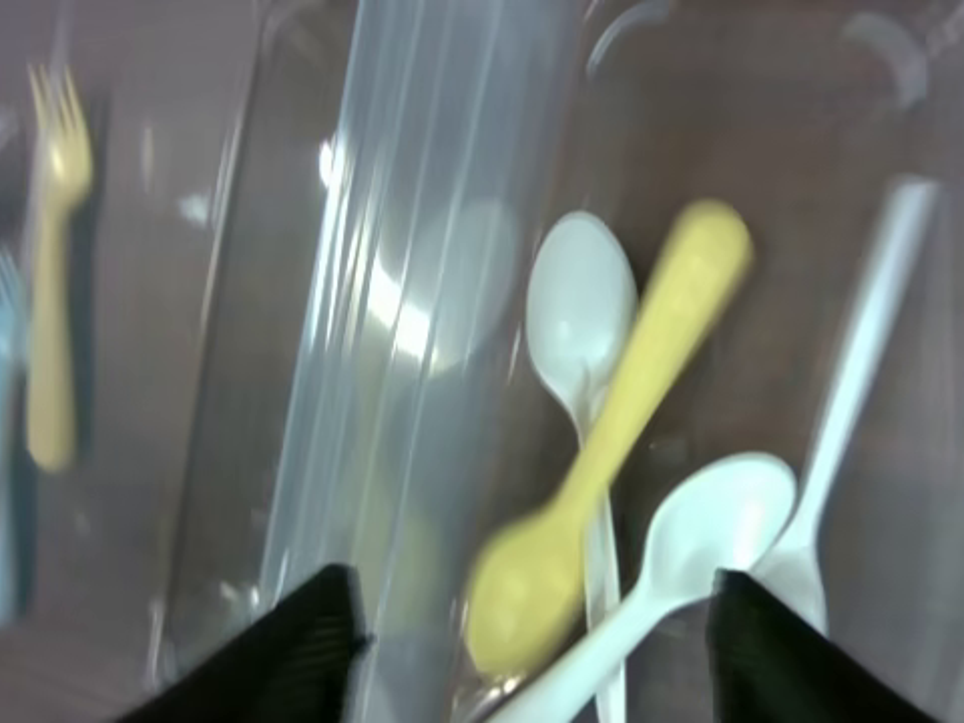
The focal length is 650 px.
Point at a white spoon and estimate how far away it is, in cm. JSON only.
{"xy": [721, 519], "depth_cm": 18.7}
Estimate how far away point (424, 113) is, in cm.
22.6
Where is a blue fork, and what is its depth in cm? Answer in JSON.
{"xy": [3, 561], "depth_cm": 27.2}
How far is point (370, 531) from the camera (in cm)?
23.4
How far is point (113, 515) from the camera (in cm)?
26.1
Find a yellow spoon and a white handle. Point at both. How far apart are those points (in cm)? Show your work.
Yellow spoon: pixel (525, 583), depth ≈ 20.4 cm
White handle: pixel (555, 695), depth ≈ 20.4 cm
Offset in the image plane ≈ 3.7 cm
Depth offset = 20.4 - 20.4 = 0.0 cm
Distance = √(offset in the image plane² + depth offset²) = √(3.7² + 0.0²) = 3.7 cm
